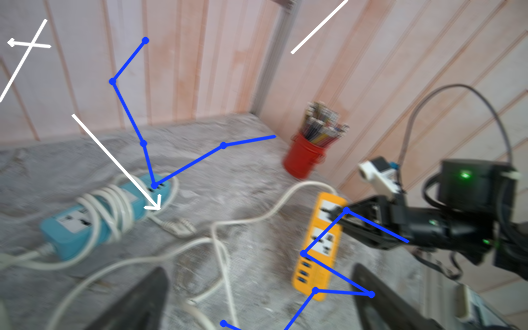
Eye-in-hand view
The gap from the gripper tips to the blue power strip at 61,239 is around 25.3 centimeters.
